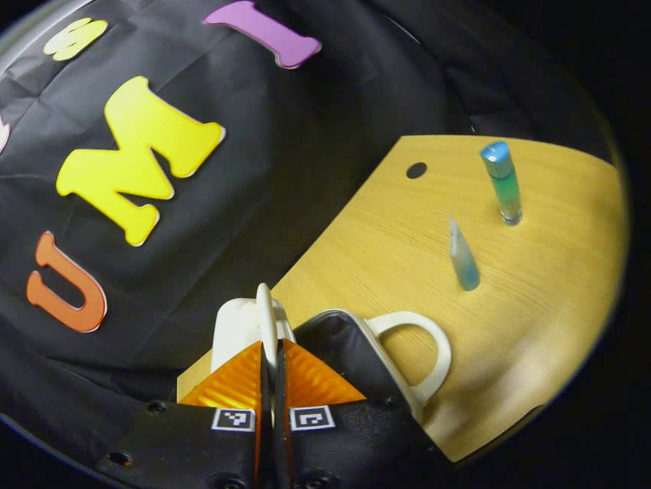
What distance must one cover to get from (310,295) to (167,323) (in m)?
0.39

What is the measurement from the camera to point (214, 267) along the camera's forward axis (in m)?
0.50

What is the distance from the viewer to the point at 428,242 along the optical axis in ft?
1.34

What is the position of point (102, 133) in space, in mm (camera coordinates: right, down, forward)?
(-444, -268, 283)

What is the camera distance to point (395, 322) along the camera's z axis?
0.32m

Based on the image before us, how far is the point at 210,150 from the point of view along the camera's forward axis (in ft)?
1.34

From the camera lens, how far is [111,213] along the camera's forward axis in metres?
0.36

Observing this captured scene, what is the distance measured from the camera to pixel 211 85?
13.77 inches

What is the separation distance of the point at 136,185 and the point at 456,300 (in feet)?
2.04

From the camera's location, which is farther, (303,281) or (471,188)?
(303,281)

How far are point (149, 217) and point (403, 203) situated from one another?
0.55m

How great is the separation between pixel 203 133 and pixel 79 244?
1.419 ft

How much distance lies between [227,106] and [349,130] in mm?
290

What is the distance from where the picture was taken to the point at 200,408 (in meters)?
0.06

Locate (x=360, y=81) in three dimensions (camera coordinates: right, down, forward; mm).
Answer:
(118, -464, 482)

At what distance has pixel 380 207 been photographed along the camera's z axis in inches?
21.67

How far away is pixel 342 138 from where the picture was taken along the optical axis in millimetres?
525

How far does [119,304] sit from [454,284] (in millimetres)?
726

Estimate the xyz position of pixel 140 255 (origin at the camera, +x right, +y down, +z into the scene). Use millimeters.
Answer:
(-409, 31, 421)

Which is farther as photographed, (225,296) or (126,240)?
(225,296)
